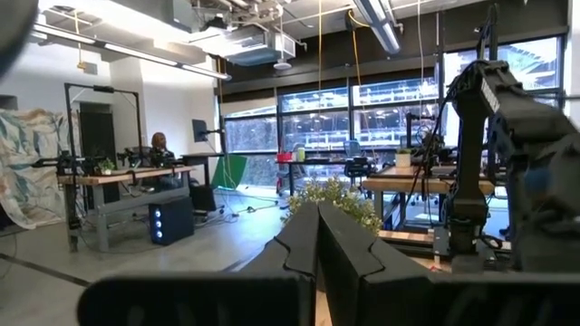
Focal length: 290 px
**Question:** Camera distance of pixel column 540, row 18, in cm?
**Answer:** Roughly 383.0cm from the viewpoint.

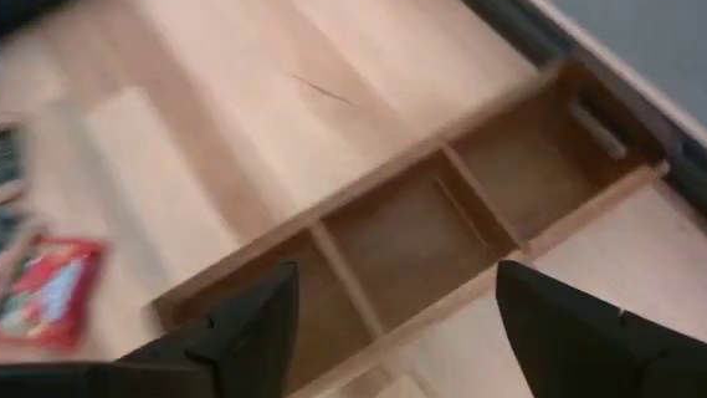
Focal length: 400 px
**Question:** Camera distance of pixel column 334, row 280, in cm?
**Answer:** Roughly 22.6cm from the viewpoint.

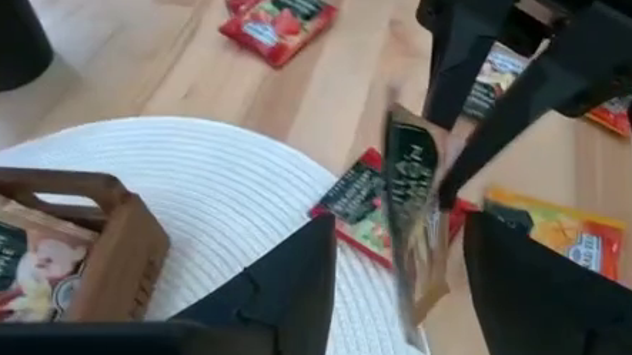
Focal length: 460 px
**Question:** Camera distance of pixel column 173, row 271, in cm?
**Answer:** Roughly 26.6cm from the viewpoint.

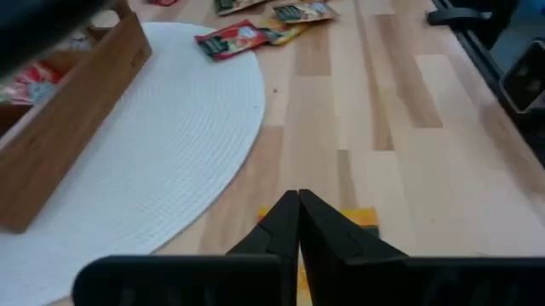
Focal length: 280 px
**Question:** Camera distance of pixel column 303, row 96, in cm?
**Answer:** Roughly 27.3cm from the viewpoint.

